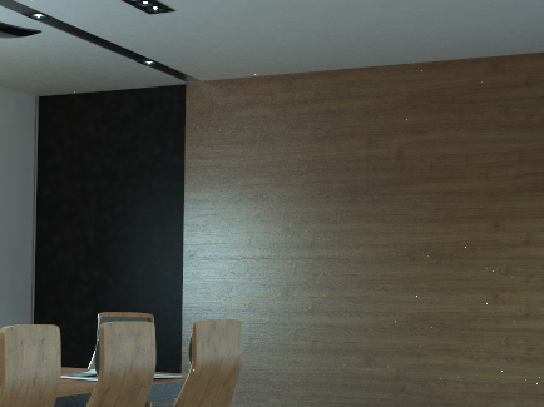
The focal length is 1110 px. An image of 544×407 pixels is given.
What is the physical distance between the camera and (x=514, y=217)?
11360 millimetres

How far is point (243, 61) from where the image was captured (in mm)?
11770

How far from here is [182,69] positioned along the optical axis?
1213 cm

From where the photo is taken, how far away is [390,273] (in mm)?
11766

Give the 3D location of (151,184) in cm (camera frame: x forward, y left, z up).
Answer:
(1301, 142, 22)

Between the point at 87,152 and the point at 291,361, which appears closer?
the point at 291,361

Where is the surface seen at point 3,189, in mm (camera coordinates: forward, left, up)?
(12979, 3192, 169)

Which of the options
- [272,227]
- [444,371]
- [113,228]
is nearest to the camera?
[444,371]

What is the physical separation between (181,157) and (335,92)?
1.98 m

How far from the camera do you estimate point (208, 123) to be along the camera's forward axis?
1269 centimetres

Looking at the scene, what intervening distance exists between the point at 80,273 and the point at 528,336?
5.25 meters

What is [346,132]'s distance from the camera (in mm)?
12076

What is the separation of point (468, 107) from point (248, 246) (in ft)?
9.08

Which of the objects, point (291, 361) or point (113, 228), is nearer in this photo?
point (291, 361)

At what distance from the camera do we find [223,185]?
12549mm

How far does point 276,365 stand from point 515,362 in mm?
2519

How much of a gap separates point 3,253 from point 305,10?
5233 millimetres

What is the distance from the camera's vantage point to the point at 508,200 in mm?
11397

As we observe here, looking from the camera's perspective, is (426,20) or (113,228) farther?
(113,228)

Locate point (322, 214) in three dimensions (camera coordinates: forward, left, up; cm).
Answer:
(1210, -54, -12)

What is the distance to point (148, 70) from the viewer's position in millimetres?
12182

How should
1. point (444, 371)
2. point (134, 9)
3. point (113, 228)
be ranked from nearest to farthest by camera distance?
point (134, 9)
point (444, 371)
point (113, 228)

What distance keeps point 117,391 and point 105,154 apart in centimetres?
941
